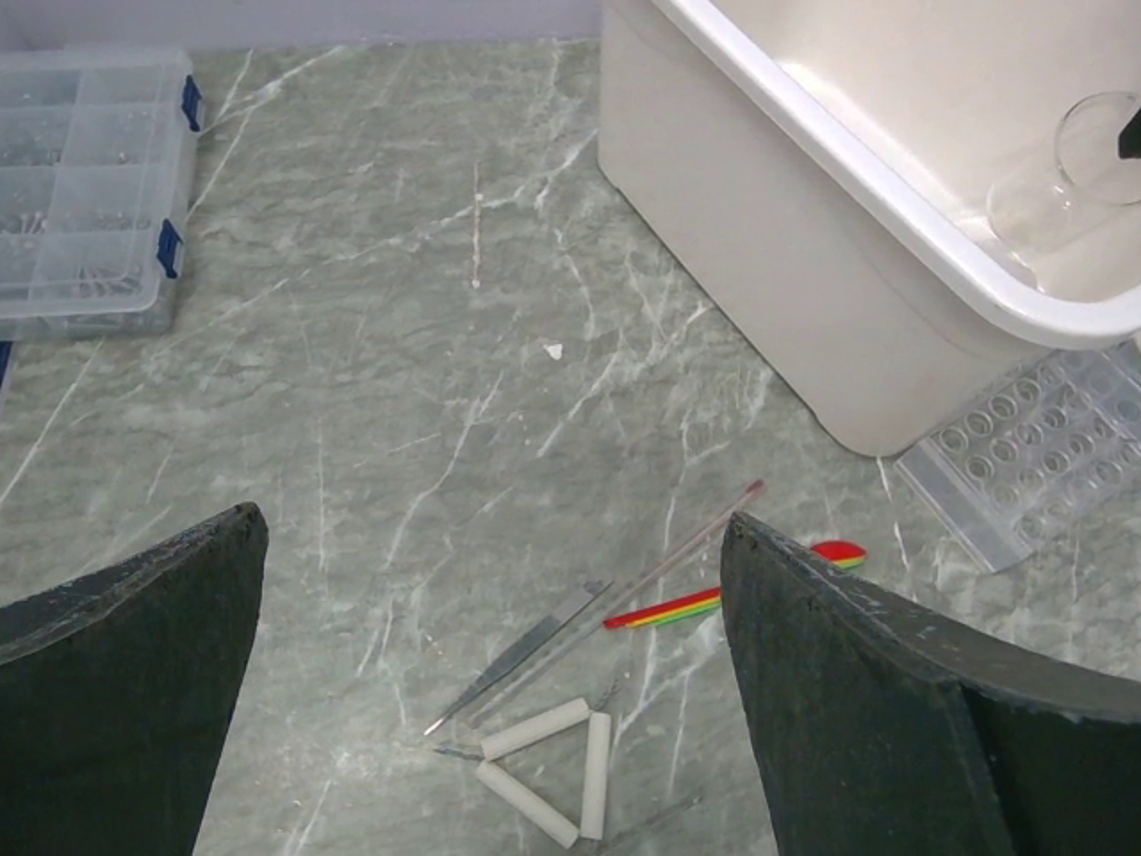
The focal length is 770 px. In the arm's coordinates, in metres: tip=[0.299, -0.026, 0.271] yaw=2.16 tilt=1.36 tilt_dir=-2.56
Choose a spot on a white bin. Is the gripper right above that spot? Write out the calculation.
White bin: pixel (817, 123)
Where the gripper would land: (503, 707)
Error right in the picture ~ 0.121 m
Error up in the picture ~ 0.193 m
Picture right, in the arm's axes = (cos(yaw), sin(yaw)) = (cos(2.16), sin(2.16)) = (-0.556, 0.831)
Picture up, in the arm's axes = (-sin(yaw), cos(yaw)) = (-0.831, -0.556)
Move = error right * picture right + error up * picture up = 0.121 * (-0.556, 0.831) + 0.193 * (-0.831, -0.556) = (-0.228, -0.007) m
New position = tip + move = (0.299, -0.026) + (-0.228, -0.007) = (0.071, -0.033) m
Distance to move = sqrt((-0.228)**2 + (-0.007)**2) = 0.228 m
Lined up (within 0.02 m)? 0.228 >= 0.02, so no
